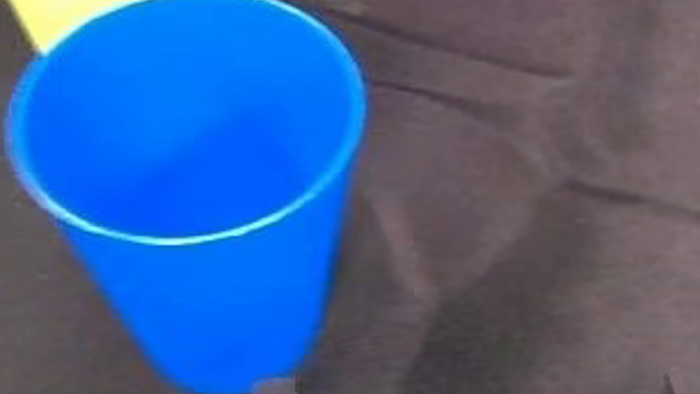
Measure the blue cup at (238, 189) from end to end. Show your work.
Physical size ≈ 7.9 cm
Opposite edges: (109, 12), (324, 308)
Size in pixels = √((324 - 109)² + (308 - 12)²) = 366 px
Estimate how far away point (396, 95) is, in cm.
28.2
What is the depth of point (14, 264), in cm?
23.4
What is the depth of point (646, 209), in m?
0.259
